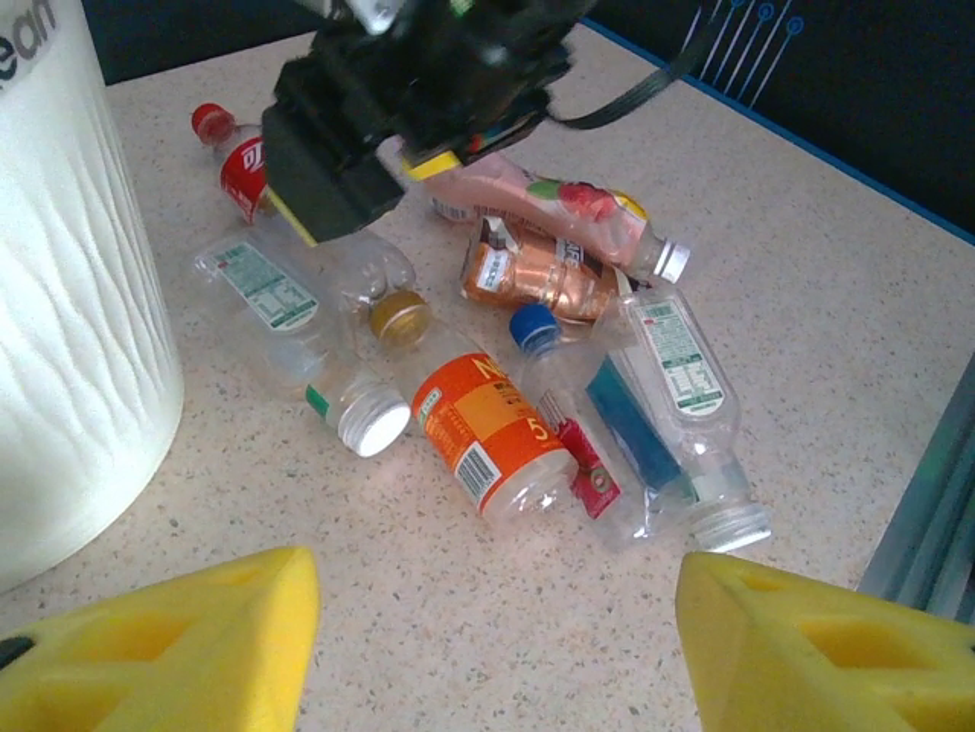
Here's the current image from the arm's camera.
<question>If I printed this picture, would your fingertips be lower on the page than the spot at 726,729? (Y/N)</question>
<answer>N.</answer>
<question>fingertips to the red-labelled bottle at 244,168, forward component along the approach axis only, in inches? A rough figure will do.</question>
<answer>Approx. 14 in.</answer>
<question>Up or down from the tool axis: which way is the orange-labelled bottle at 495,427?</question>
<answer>Down.</answer>
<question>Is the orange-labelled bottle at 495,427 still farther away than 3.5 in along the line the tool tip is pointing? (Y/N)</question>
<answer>Y.</answer>
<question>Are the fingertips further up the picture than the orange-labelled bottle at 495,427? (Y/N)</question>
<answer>N.</answer>
